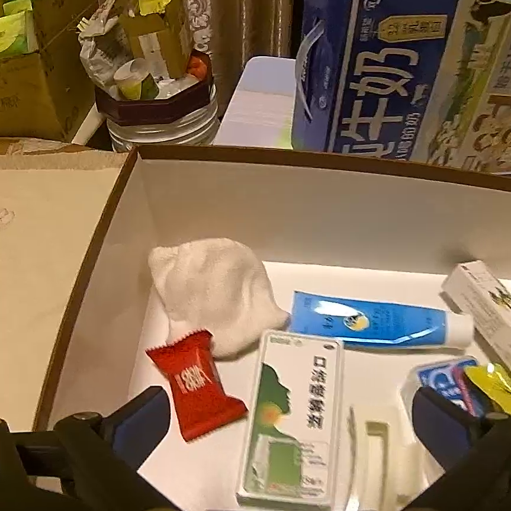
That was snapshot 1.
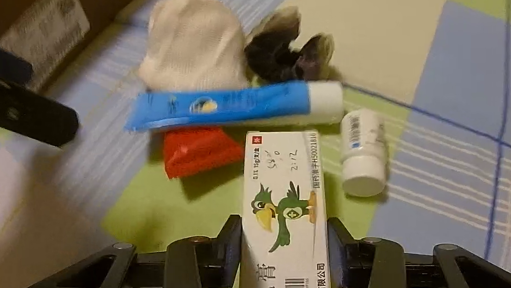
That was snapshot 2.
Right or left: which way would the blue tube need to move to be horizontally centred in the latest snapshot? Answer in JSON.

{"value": "right"}

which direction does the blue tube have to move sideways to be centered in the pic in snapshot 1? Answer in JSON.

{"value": "left"}

